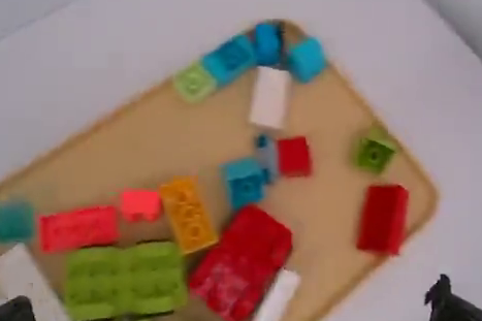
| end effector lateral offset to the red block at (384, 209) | 14.1 cm to the right |
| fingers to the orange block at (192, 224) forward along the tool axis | 22.3 cm |
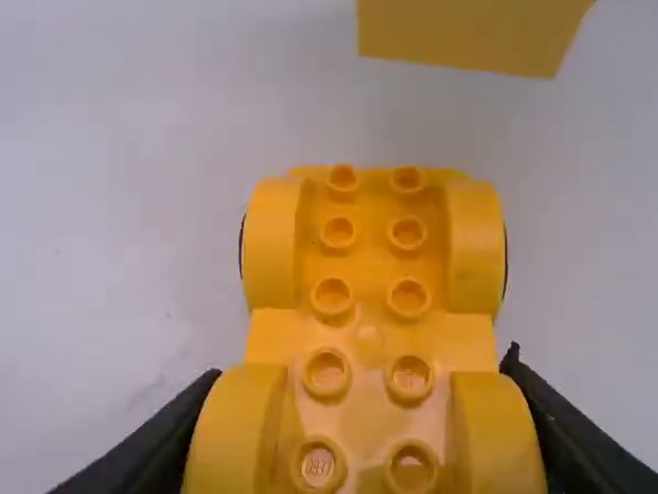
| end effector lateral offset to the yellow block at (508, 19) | 2.4 cm to the right |
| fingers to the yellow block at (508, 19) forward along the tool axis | 0.9 cm |
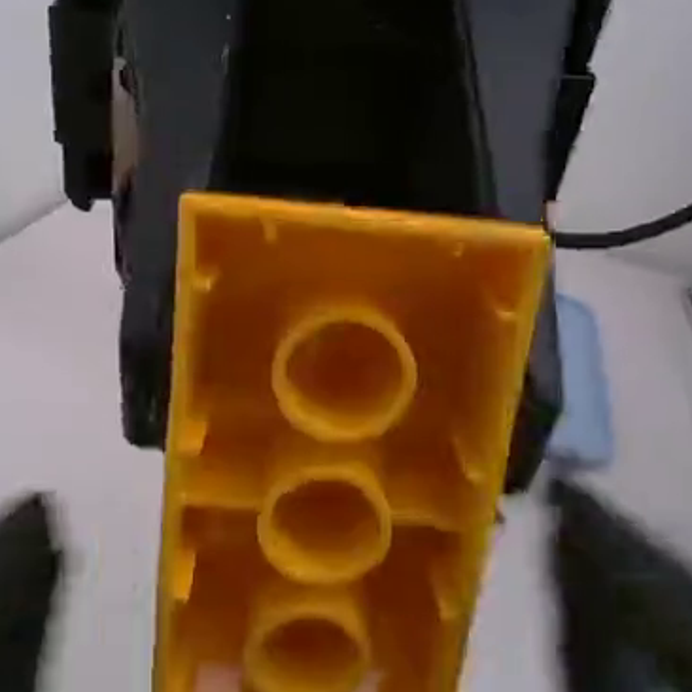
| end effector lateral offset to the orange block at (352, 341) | 0.4 cm to the right |
